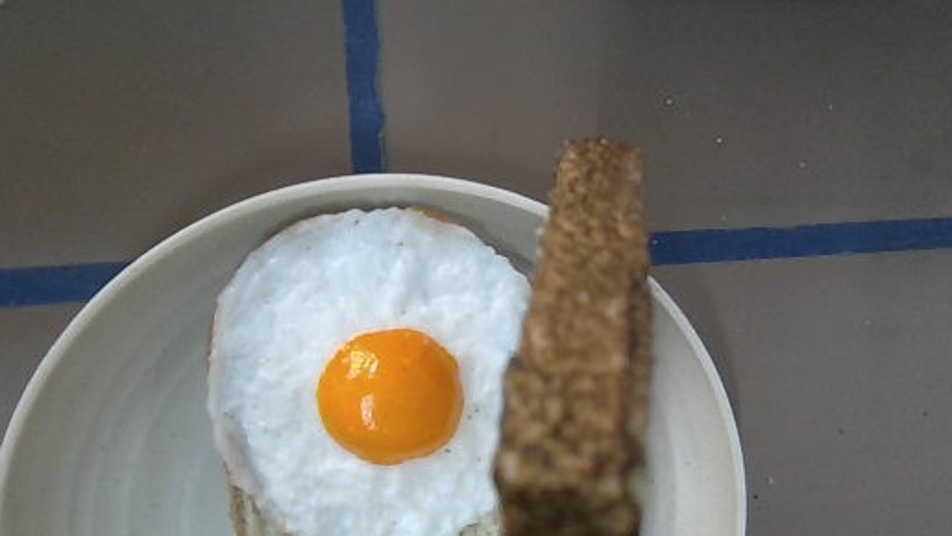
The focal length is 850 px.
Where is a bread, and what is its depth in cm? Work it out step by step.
Location: (577, 379)
Opposite edges: (496, 459), (642, 462)
Size in pixels = √((642 - 496)² + (462 - 459)²) = 146 px
Real size ≈ 1.5 cm
Distance = focal length · real size / size in pixels = 850 · 1.5 / 146 = 8.7 cm
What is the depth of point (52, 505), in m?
0.213
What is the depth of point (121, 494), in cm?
22.6
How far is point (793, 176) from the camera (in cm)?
26.4
